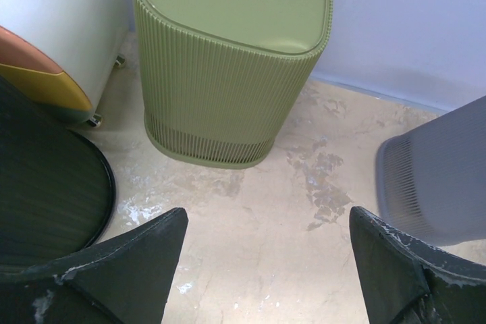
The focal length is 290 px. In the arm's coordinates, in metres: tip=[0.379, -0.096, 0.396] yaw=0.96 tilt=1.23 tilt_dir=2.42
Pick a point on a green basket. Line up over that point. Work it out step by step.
Green basket: pixel (230, 52)
Going straight down, the gripper lands at: (206, 256)
Gap right in the picture ≈ -0.020 m, ignoring height (the point only appears right of the landing spot because of the viewpoint)
Gap up in the picture ≈ 0.166 m
Picture right, in the arm's axes = (cos(yaw), sin(yaw)) = (cos(0.96), sin(0.96)) = (0.574, 0.819)
Picture up, in the arm's axes = (-sin(yaw), cos(yaw)) = (-0.819, 0.574)
Move = gap right × picture right + gap up × picture up = -0.020 × (0.574, 0.819) + 0.166 × (-0.819, 0.574) = (-0.147, 0.079) m
Target = tip + move = (0.379, -0.096) + (-0.147, 0.079) = (0.232, -0.017) m
Length of the move = √((-0.147)² + 0.079²) = 0.167 m
Lined up already (within 0.02 m)? 0.167 ≥ 0.02, so no
